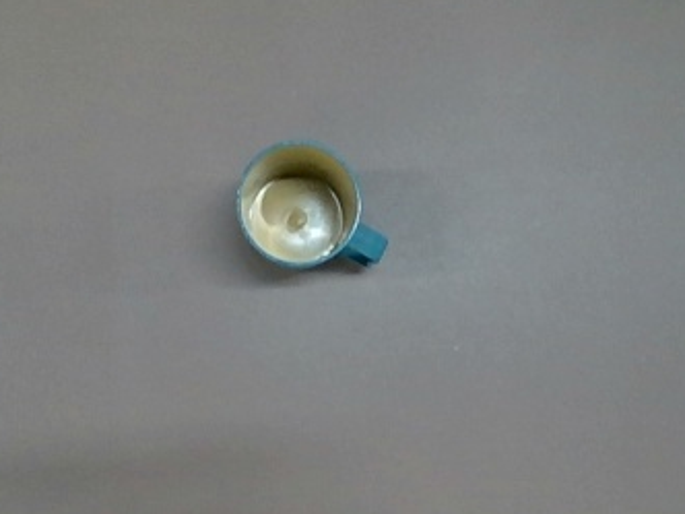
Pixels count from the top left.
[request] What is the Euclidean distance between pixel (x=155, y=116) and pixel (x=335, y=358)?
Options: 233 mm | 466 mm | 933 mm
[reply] 233 mm
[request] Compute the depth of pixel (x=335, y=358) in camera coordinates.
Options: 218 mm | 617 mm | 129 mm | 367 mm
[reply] 617 mm
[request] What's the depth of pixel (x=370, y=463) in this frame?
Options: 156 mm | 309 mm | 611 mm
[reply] 611 mm
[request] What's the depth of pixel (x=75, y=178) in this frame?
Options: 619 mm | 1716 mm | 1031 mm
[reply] 619 mm
